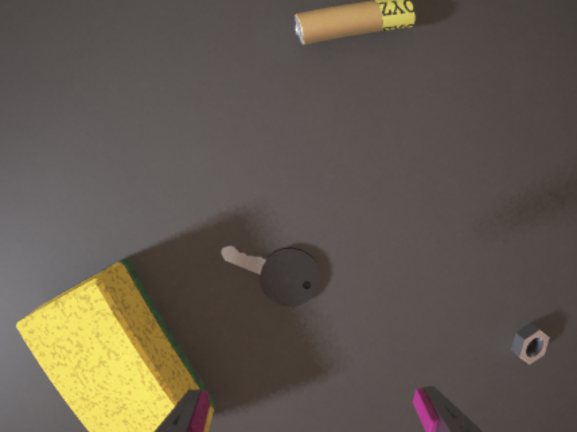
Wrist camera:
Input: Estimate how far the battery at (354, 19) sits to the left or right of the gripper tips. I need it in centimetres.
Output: Right 1.9 cm
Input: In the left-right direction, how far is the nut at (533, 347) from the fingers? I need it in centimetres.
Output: Right 13.6 cm
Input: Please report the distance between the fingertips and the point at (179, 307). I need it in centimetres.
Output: 8.9 cm
